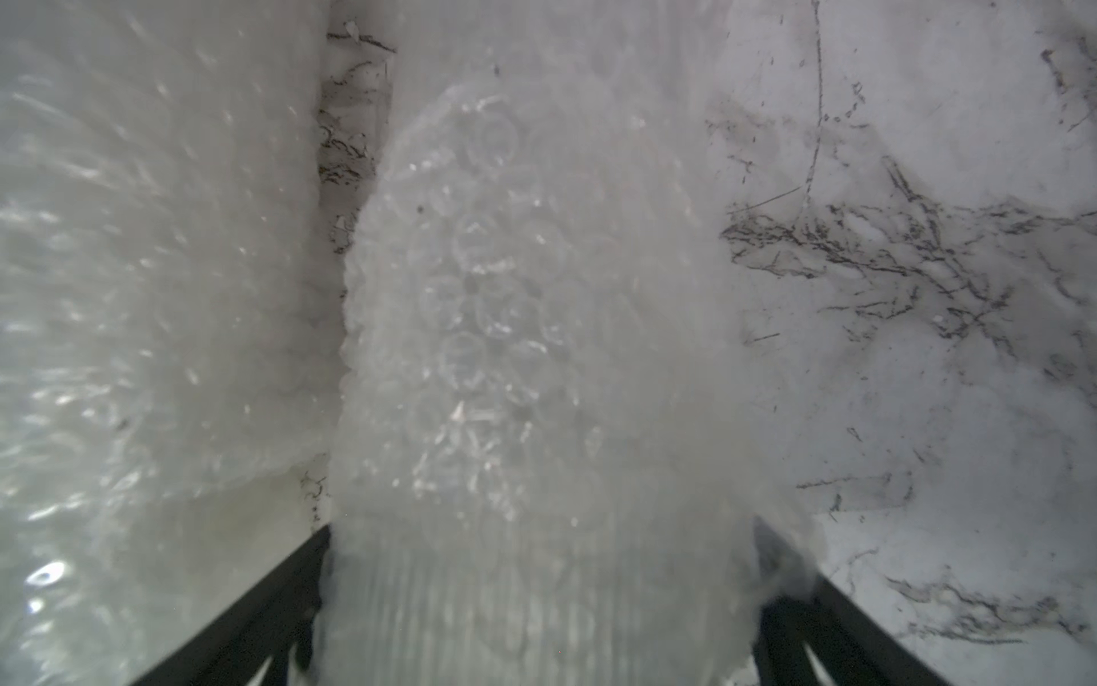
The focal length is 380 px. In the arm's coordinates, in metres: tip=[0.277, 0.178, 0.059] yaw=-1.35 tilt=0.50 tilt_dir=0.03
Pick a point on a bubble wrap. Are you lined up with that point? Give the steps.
Bubble wrap: pixel (173, 330)
Where the gripper would land: (521, 480)
Offset right in the image: about -0.072 m
Offset up in the image: about 0.050 m
Image right, in the arm's axes = (cos(yaw), sin(yaw)) = (cos(-1.35), sin(-1.35)) = (0.219, -0.976)
Image up, in the arm's axes = (-sin(yaw), cos(yaw)) = (0.976, 0.219)
Move = offset right * image right + offset up * image up = -0.072 * (0.219, -0.976) + 0.050 * (0.976, 0.219) = (0.033, 0.081) m
Target = tip + move = (0.277, 0.178) + (0.033, 0.081) = (0.310, 0.259) m
Distance to move = sqrt(0.033^2 + 0.081^2) = 0.087 m
Lined up (within 0.02 m)? 0.087 >= 0.02, so no
